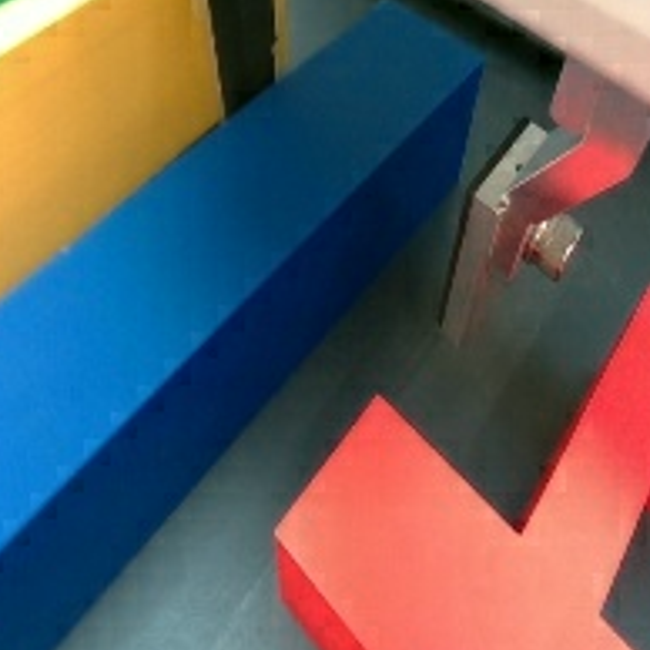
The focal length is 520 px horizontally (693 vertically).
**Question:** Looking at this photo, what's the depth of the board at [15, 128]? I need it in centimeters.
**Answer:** approximately 12.9 cm

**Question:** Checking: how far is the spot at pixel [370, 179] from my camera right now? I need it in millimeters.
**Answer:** approximately 129 mm

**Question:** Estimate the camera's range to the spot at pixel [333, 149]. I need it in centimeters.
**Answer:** approximately 13.1 cm

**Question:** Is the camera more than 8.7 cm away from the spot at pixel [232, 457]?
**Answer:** yes

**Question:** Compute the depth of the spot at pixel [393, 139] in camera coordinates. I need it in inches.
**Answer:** approximately 5.3 in

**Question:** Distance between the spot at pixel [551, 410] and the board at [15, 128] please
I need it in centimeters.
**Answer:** approximately 15.0 cm

